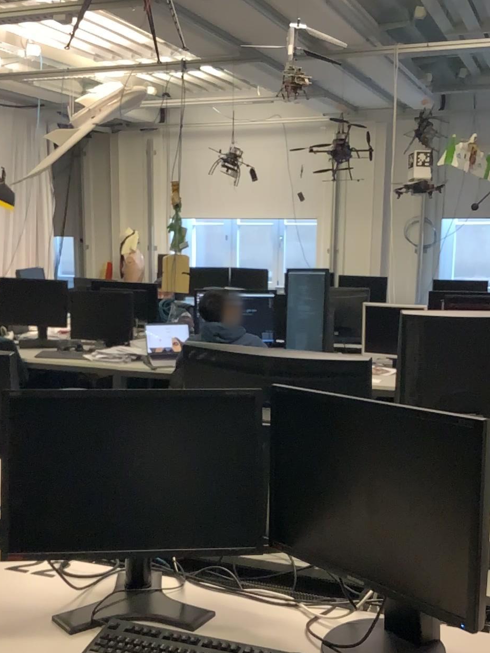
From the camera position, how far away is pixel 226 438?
1805 mm

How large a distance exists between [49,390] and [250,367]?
646 millimetres

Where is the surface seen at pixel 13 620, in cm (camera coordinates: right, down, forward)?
(-50, 63, 178)

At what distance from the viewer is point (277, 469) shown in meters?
1.79

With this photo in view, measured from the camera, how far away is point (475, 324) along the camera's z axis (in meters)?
2.13

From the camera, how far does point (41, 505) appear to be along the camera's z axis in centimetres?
176

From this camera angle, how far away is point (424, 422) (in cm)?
148

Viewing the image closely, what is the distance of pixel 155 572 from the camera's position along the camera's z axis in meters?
2.06

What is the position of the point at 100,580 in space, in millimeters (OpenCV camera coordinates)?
(-350, 613, 2002)

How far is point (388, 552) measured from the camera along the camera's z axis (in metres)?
1.54

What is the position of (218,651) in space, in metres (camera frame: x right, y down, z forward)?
(-0.05, 0.63, 1.59)

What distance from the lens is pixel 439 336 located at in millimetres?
2154

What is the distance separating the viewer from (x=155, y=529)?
1.76 metres

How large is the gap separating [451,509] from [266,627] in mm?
555
